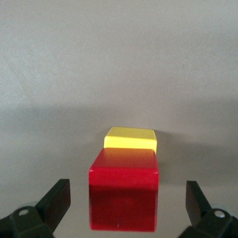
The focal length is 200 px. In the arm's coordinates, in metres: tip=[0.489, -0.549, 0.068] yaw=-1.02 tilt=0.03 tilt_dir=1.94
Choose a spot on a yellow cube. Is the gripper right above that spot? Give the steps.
Yellow cube: at (130, 137)
Spot straight below the gripper: (128, 192)
Gap right in the image ≈ 0.000 m
Gap up in the image ≈ 0.041 m
Image right, in the arm's axes = (cos(yaw), sin(yaw)) = (cos(-1.02), sin(-1.02)) = (0.523, -0.852)
Image up, in the arm's axes = (-sin(yaw), cos(yaw)) = (0.852, 0.523)
Move = gap right × image right + gap up × image up = 0.000 × (0.523, -0.852) + 0.041 × (0.852, 0.523) = (0.035, 0.021) m
Target = tip + move = (0.489, -0.549) + (0.035, 0.021) = (0.524, -0.528) m
Distance to move = √(0.035² + 0.021²) = 0.041 m
Lined up (within 0.02 m)? 0.041 ≥ 0.02, so no
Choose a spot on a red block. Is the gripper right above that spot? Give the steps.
Red block: at (124, 189)
Spot straight below the gripper: (128, 192)
Gap right in the image ≈ -0.001 m
Gap up in the image ≈ 0.012 m
Image right, in the arm's axes = (cos(yaw), sin(yaw)) = (cos(-1.02), sin(-1.02)) = (0.523, -0.852)
Image up, in the arm's axes = (-sin(yaw), cos(yaw)) = (0.852, 0.523)
Move = gap right × image right + gap up × image up = -0.001 × (0.523, -0.852) + 0.012 × (0.852, 0.523) = (0.010, 0.007) m
Target = tip + move = (0.489, -0.549) + (0.010, 0.007) = (0.499, -0.542) m
Distance to move = √(0.010² + 0.007²) = 0.012 m
Lined up (within 0.02 m)? 0.012 < 0.02, so yes
